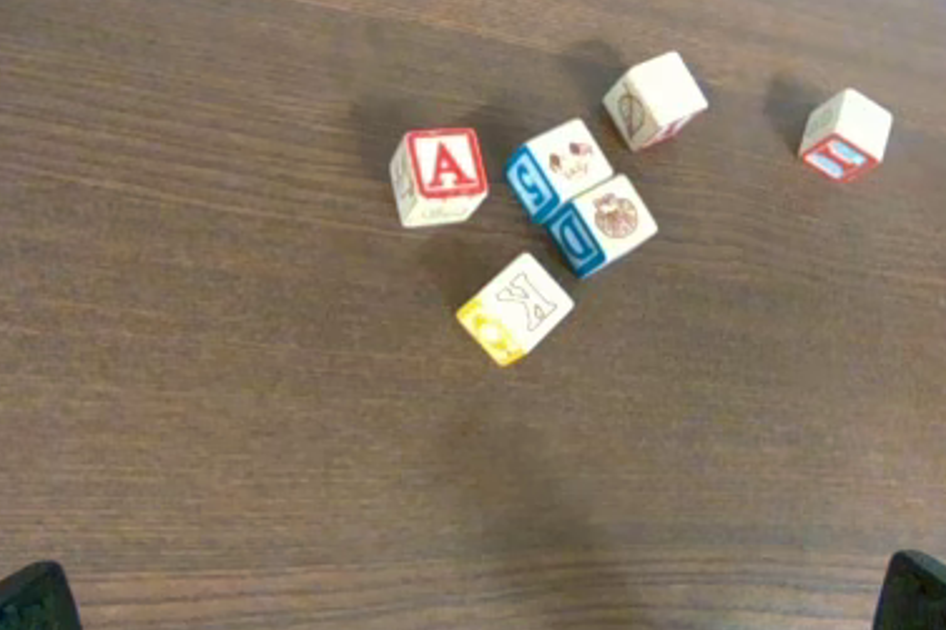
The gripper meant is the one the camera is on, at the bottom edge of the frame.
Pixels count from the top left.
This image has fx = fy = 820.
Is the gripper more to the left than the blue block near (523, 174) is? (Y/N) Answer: Y.
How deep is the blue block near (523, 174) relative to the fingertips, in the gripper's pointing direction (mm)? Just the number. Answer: 279
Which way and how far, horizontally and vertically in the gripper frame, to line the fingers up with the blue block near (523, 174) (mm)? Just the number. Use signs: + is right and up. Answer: 17, -30
